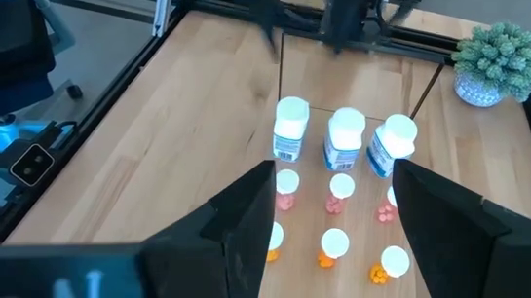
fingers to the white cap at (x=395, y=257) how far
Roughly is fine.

About 9 inches.

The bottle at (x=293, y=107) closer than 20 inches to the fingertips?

Yes.

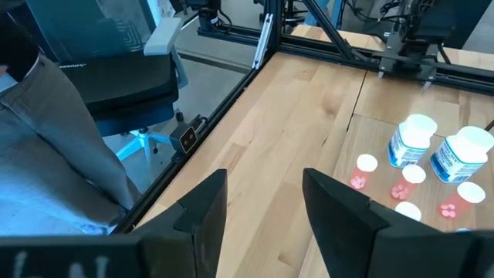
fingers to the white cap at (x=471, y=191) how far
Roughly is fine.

About 13 inches.

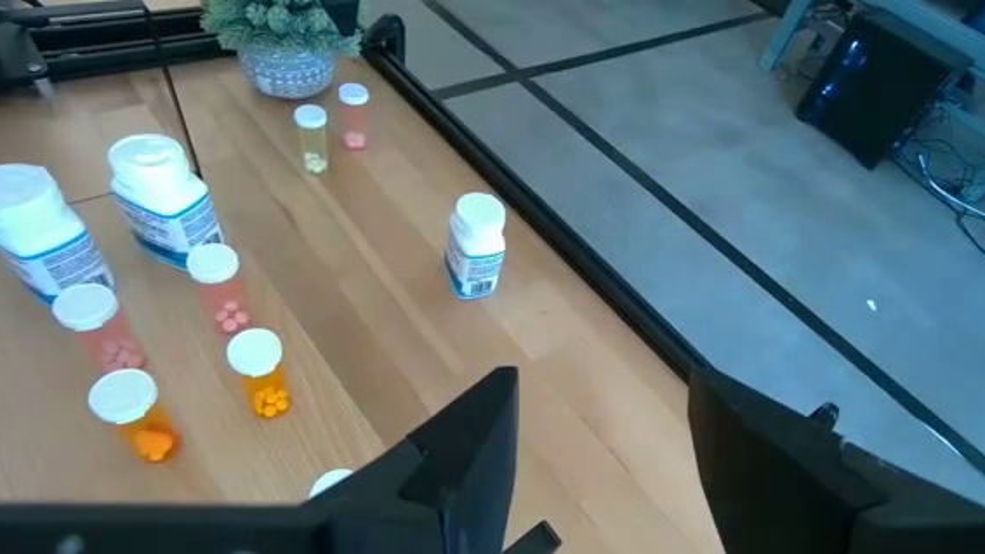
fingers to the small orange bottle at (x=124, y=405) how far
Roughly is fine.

About 11 inches.

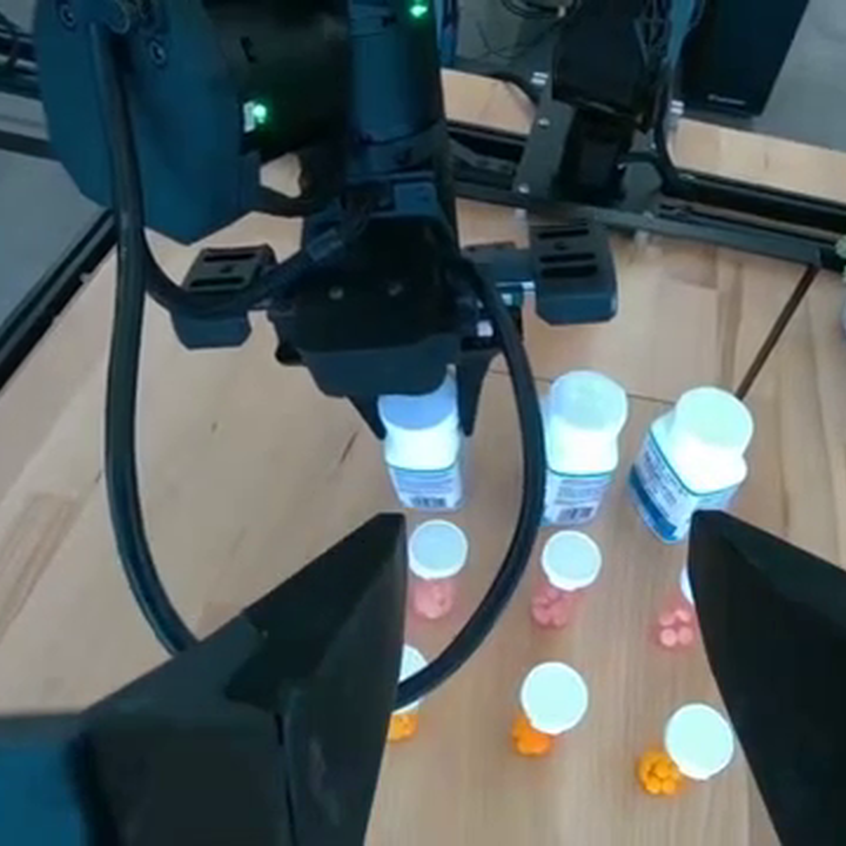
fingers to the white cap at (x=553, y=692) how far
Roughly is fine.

About 9 inches.

